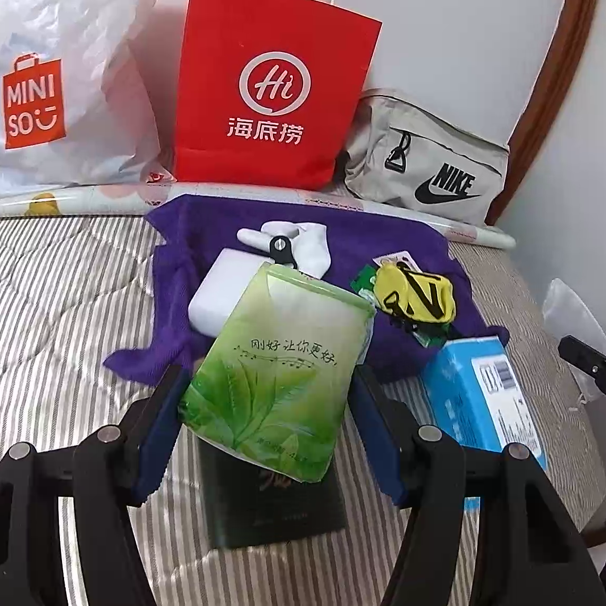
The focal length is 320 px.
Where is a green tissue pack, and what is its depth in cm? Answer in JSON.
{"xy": [266, 396], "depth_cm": 10.5}
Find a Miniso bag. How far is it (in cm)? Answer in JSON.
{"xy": [62, 104], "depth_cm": 24.0}
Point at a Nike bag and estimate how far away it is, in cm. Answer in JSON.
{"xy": [409, 158], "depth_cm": 42.1}
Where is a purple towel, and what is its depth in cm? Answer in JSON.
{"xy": [196, 227], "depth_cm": 32.7}
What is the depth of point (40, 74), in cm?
21.0
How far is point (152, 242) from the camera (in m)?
0.342
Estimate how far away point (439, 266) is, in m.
0.386
